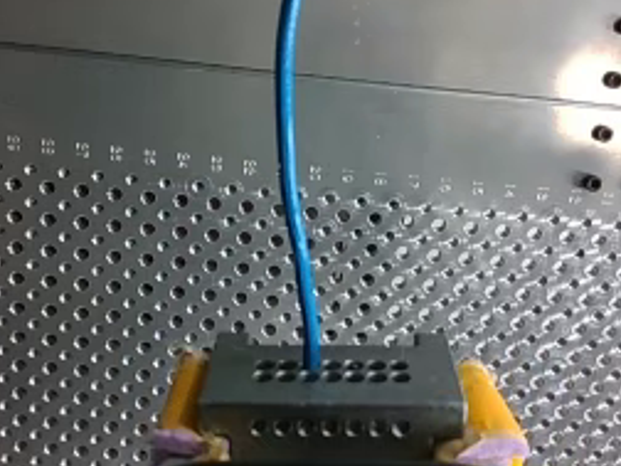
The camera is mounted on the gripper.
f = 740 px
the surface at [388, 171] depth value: 17.7 in
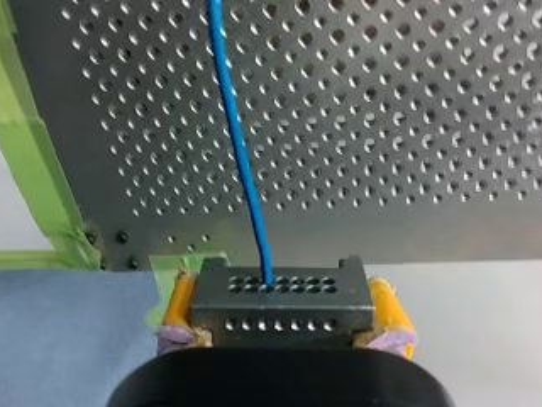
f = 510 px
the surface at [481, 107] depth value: 13.4 in
